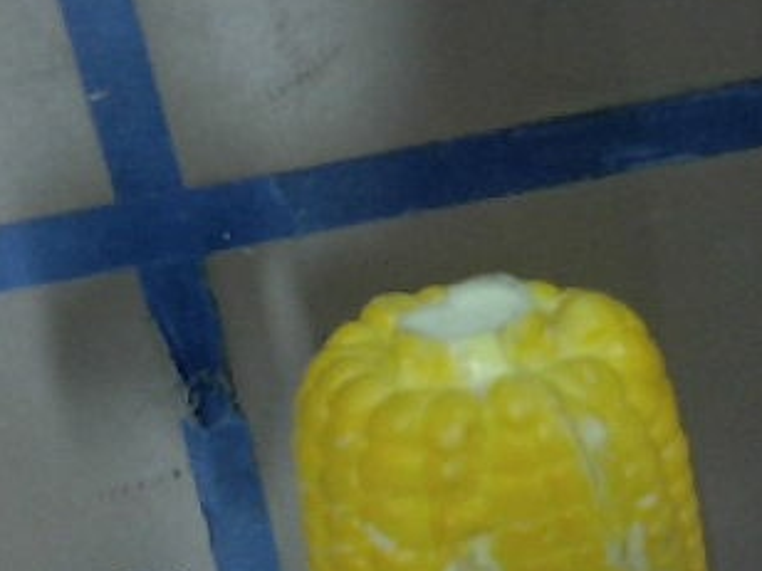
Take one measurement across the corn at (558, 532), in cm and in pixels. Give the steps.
Real span ≈ 4.9 cm
Edges: (311, 562), (699, 515)
Apparent span = √((699 - 311)² + (562 - 515)²) = 391 px
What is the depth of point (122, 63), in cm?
15.9
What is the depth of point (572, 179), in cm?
16.7
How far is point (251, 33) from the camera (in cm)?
15.9
